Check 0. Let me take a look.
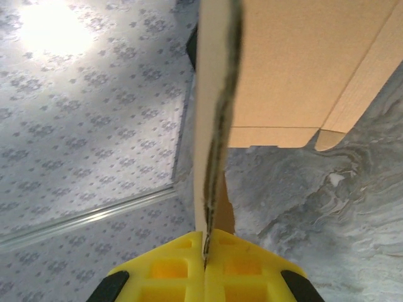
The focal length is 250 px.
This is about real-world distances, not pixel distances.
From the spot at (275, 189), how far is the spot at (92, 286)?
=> 0.595 meters
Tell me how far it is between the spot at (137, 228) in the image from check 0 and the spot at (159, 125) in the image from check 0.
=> 0.374 meters
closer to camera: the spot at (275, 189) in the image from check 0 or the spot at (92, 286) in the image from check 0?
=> The spot at (275, 189) in the image from check 0
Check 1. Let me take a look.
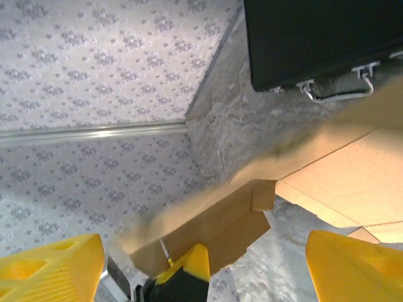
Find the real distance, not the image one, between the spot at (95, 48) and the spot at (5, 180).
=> 0.483 meters
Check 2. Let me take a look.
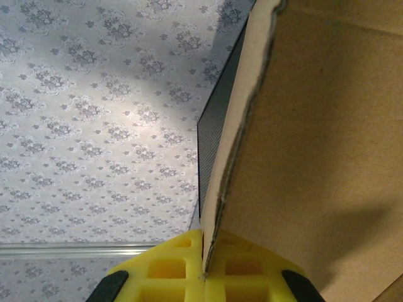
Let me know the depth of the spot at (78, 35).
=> 0.439 meters
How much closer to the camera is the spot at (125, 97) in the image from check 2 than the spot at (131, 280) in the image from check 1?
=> 0.173 meters
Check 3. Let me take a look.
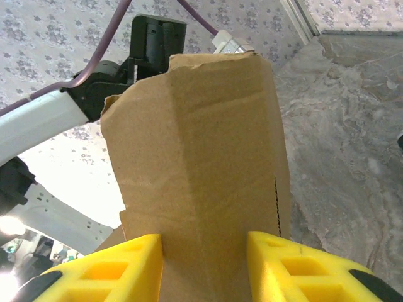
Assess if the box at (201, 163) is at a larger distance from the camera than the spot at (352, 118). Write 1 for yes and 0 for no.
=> 0
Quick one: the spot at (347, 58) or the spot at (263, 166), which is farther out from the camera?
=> The spot at (347, 58)
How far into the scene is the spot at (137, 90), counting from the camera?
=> 0.077 meters
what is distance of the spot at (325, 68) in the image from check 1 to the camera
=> 0.324 meters
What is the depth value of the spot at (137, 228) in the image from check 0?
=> 0.842 meters
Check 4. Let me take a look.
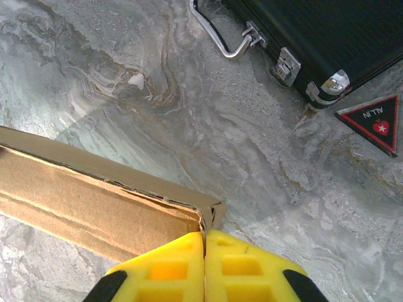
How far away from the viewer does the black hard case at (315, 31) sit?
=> 0.210 meters
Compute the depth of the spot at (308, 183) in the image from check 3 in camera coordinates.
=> 0.451 meters
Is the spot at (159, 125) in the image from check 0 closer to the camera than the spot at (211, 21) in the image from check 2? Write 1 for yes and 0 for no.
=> 0
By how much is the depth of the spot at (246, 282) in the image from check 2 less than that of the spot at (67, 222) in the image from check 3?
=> 0.383 meters
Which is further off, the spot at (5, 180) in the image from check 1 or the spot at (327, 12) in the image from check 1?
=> The spot at (5, 180) in the image from check 1
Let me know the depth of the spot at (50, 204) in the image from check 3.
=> 0.432 meters
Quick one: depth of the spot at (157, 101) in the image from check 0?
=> 0.662 meters
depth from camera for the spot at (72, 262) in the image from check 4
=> 0.258 meters
